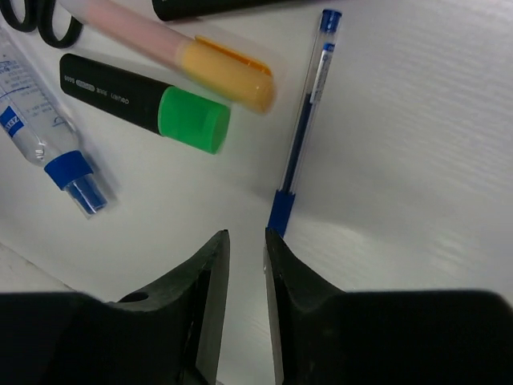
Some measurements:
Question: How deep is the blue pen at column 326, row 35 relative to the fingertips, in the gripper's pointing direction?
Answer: around 5.9 centimetres

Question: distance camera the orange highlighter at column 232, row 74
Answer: around 13.8 centimetres

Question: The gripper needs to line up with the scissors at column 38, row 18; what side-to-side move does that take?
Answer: left: 12.0 centimetres

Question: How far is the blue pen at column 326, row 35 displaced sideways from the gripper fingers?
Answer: right: 3.5 centimetres

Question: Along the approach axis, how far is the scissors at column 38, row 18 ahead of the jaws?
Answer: around 11.2 centimetres

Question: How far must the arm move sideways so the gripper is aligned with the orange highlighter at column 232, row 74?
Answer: left: 0.6 centimetres

